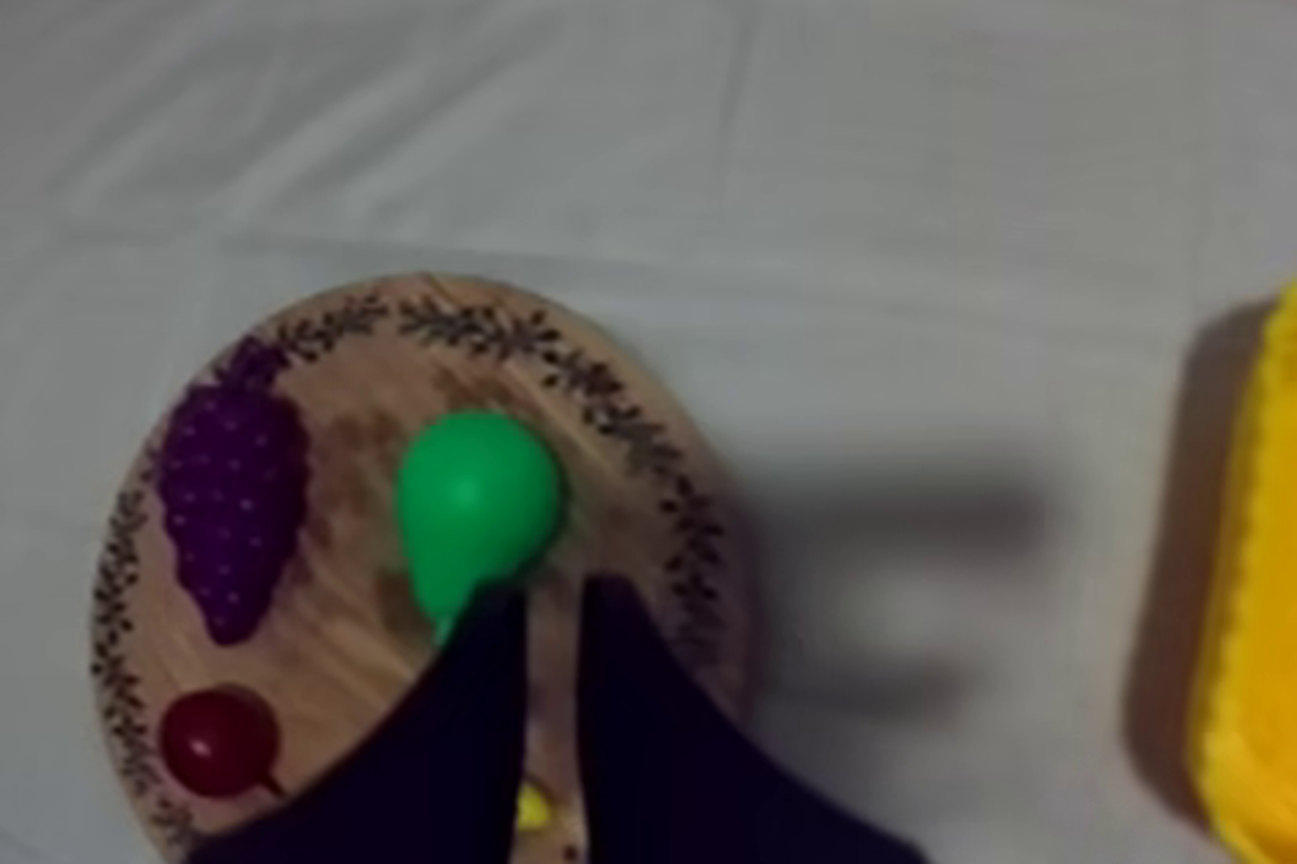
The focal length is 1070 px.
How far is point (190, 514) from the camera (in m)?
0.425
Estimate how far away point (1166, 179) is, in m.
0.413
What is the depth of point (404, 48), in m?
0.531
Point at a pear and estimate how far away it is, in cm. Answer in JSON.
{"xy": [475, 500], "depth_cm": 38.9}
